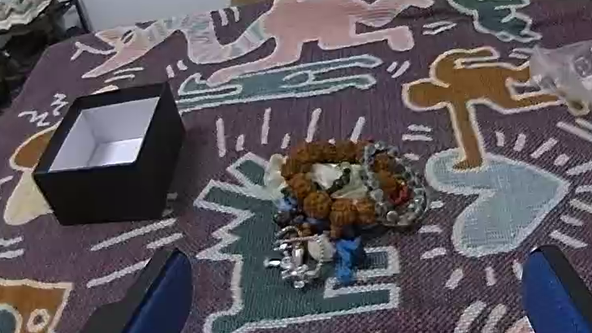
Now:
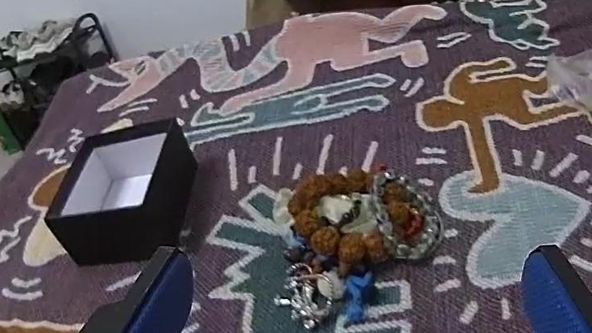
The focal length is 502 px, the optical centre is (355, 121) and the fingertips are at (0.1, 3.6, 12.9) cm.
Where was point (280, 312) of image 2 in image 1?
[269, 273]
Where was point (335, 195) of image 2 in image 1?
[325, 163]
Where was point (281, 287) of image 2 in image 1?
[270, 249]
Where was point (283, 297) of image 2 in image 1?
[273, 259]
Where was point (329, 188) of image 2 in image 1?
[320, 156]
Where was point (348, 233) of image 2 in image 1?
[339, 198]
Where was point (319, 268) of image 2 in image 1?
[309, 231]
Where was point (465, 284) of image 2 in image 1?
[451, 252]
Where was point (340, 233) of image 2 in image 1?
[332, 198]
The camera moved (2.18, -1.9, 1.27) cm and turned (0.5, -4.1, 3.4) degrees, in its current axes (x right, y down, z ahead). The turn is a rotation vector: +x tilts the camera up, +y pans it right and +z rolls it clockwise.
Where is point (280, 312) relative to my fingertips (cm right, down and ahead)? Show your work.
In image 1: (269, 273)
Lens distortion: large, but it has little effect on this depth
Without the rotation = (269, 273) rotated by (-0.5, 4.1, -3.4) degrees = (315, 280)
Disparity in x = 315 - 280 = 35 px
Pixels from centre = 315 - 355 = -40 px
Depth = (focal length * move right - pixels from centre * move ahead) / disparity = (502 * 2.18 - (-40) * 1.27) / 35 = (1094.36 - (-50.8)) / 35 = 1145.16 / 35 = 32.7 cm
Right of the camera ≈ -5.2 cm
Down from the camera ≈ 13.2 cm
Offset = (right, down, depth) - fingertips = (-5.2, 13.2, 32.7) - (0.1, 3.6, 12.9) = (-5.3, 9.6, 19.8) cm
Between the fingers? no
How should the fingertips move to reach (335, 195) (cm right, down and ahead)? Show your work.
In image 1: (325, 163)
Lens distortion: small
Without the rotation = (325, 163) rotated by (-0.5, 4.1, -3.4) degrees = (364, 168)
Disparity in x = 364 - 335 = 29 px
Pixels from centre = 364 - 355 = 9 px
Depth = (focal length * move right - pixels from centre * move ahead) / disparity = (502 * 2.18 - 9 * 1.27) / 29 = (1094.36 - 11.43) / 29 = 1082.93 / 29 = 37.3 cm
Right of the camera = (x - centre x) * depth / focal length = (335 - 355) * 37.3 / 502 = -1.5 cm
Down from the camera = (y - centre y) * depth / focal length = (195 - 121) * 37.3 / 502 = 5.5 cm
Offset = (right, down, depth) - fingertips = (-1.5, 5.5, 37.3) - (0.1, 3.6, 12.9) = (-1.6, 1.9, 24.4) cm
Between the fingers? no
